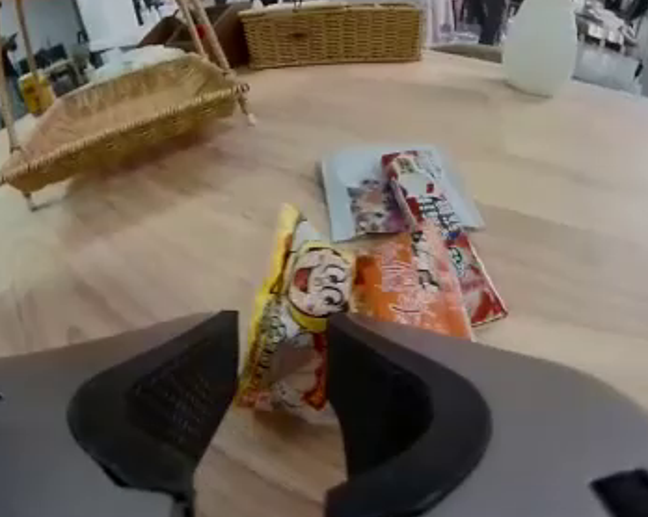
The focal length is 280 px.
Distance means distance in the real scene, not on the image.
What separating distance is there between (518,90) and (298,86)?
0.31 metres

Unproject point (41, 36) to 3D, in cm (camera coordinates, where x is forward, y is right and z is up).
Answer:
(169.8, -347.7, 247.4)

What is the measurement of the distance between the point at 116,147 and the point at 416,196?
0.22 metres

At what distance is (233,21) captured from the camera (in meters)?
0.35

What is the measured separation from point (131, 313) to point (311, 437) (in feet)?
0.36

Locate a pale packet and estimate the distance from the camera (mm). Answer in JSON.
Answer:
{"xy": [347, 173], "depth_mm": 189}

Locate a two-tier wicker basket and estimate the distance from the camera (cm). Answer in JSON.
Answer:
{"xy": [116, 116], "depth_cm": 26.6}

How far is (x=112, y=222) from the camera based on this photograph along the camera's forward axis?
0.18 metres

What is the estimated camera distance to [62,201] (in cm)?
19.9

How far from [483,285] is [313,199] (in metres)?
0.12

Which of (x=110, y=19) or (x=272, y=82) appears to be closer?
(x=272, y=82)

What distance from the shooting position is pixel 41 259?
0.16 m

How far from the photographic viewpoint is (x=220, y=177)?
0.698 feet

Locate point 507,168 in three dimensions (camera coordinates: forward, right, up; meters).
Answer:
(0.207, 0.153, 0.065)

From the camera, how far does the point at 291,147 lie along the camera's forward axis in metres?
0.24

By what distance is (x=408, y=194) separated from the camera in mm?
163

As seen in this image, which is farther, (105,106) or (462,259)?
(105,106)

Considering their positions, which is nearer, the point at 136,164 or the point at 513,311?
the point at 513,311

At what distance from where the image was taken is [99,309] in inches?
5.49
